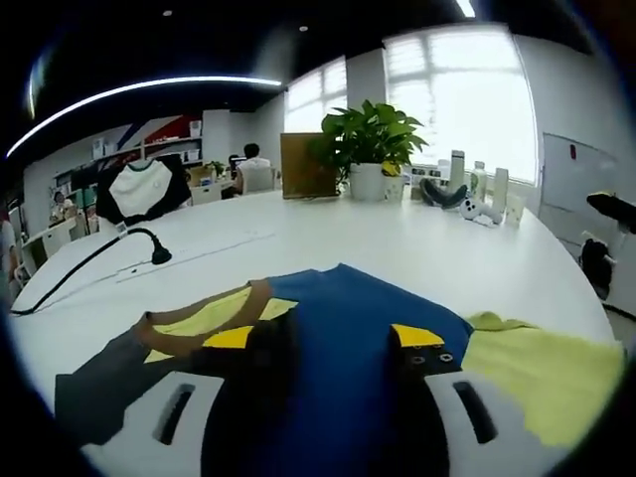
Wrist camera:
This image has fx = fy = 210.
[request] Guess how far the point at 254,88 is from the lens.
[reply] Roughly 141.2 in.
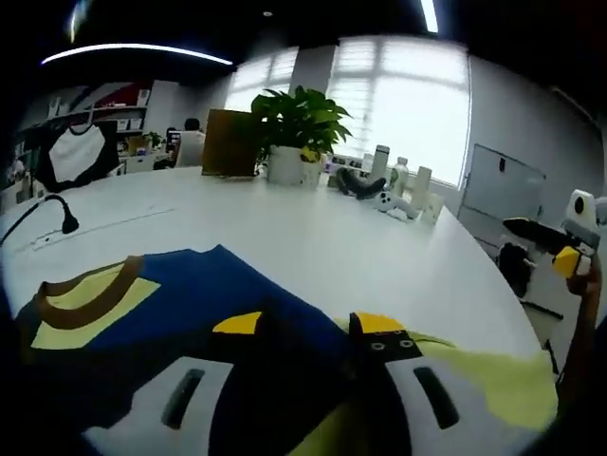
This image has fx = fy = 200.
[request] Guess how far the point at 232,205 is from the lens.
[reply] Roughly 13.8 in.
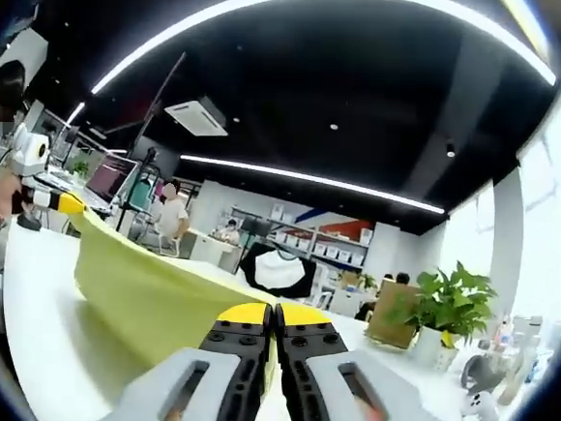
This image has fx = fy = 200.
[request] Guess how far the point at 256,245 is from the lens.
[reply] Roughly 52.9 in.
